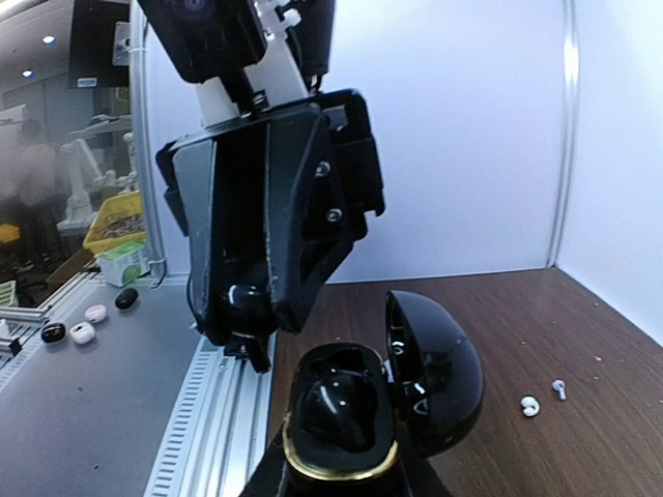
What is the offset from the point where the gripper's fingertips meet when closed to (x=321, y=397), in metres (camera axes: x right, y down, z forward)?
(-0.005, -0.019, -0.015)

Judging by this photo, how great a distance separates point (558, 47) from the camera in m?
0.66

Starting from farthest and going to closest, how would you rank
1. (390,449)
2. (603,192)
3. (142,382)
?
(603,192), (142,382), (390,449)

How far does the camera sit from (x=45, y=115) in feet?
7.76

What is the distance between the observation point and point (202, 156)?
0.12 meters

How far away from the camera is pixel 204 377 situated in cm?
46.0

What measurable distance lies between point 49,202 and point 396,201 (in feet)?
10.63

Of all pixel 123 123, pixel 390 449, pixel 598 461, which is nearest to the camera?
pixel 390 449

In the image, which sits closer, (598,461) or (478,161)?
(598,461)

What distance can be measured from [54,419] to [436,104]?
0.89 m

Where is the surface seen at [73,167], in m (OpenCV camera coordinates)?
(-0.994, -0.298, 1.046)

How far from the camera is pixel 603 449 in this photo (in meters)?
0.29

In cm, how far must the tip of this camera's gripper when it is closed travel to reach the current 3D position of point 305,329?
50.4

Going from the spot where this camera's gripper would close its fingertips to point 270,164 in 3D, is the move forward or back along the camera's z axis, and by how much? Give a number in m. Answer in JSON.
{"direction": "forward", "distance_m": 0.018}

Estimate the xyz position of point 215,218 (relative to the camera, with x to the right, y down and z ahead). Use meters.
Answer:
(-0.038, -0.009, 0.106)

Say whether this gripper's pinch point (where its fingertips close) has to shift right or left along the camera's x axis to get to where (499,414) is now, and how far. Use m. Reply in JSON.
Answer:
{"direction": "right", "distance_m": 0.209}

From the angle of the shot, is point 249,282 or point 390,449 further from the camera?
point 249,282

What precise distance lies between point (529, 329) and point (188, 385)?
0.57 meters

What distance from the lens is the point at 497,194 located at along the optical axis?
30.87 inches

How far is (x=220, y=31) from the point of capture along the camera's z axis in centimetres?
10.1

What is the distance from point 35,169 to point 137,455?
10.543 feet

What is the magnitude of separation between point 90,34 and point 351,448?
3.020 ft

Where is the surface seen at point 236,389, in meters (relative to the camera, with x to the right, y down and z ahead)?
(-0.136, 0.196, 0.441)

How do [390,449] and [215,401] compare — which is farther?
[215,401]

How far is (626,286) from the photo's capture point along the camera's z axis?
58.1cm

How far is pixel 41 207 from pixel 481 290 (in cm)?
346.7

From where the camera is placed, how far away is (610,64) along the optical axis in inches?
21.58
